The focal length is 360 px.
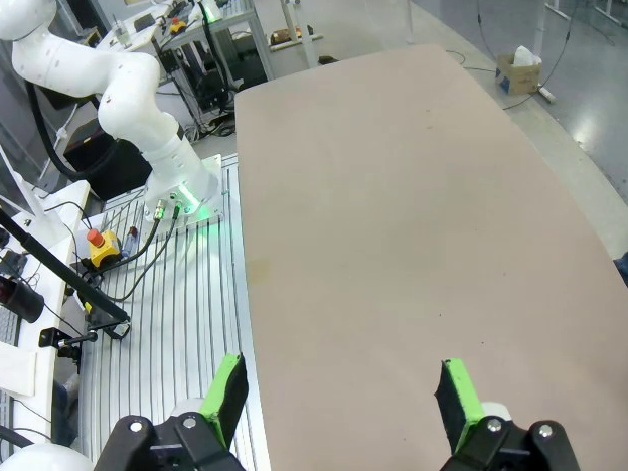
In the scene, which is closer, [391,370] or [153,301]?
[391,370]

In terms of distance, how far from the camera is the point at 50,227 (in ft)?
2.632

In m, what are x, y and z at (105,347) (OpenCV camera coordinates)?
(-0.499, 0.262, 0.730)

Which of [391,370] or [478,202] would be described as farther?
[478,202]

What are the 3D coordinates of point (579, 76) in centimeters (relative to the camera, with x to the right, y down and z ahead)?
(206.5, -126.9, 208.1)

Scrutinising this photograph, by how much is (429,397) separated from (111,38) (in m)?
2.960

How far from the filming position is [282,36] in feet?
10.025

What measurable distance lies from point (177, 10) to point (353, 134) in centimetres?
242.6

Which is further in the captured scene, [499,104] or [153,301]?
[499,104]

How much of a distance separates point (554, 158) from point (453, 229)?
167.2 cm

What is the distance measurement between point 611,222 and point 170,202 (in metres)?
1.962

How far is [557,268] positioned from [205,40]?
238.7 centimetres

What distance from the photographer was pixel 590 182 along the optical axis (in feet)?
5.102

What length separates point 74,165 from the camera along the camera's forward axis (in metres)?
1.993

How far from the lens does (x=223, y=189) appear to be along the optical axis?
36.58 inches

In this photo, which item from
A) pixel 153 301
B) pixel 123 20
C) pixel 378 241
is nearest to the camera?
pixel 378 241

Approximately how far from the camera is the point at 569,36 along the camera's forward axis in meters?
2.449

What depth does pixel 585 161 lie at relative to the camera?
1.637 metres

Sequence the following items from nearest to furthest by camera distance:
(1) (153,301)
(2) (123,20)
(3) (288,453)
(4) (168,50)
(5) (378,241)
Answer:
1. (3) (288,453)
2. (5) (378,241)
3. (1) (153,301)
4. (4) (168,50)
5. (2) (123,20)

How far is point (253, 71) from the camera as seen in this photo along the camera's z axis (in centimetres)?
254.9

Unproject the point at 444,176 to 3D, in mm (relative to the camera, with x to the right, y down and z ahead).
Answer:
(236, -108, 621)

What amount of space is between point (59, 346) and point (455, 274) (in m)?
0.816

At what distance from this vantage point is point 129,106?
60.3 centimetres
